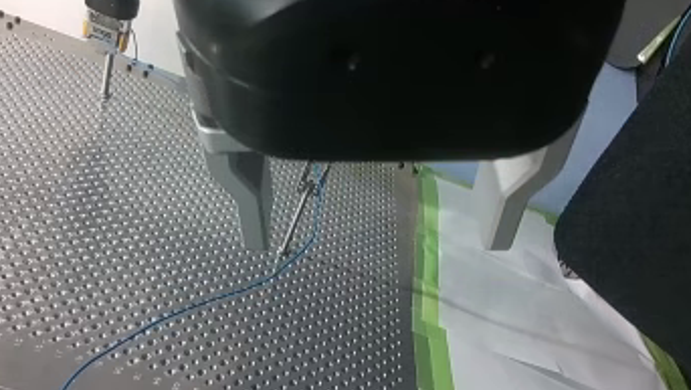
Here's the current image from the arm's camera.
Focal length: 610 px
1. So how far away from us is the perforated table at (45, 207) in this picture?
758 millimetres
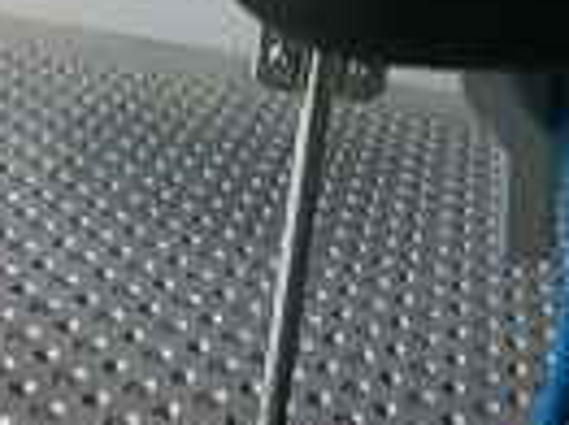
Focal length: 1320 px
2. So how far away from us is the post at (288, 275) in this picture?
341 millimetres
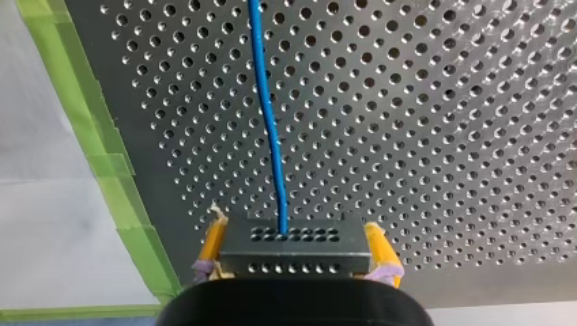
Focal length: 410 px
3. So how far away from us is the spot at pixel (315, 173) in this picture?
364 millimetres
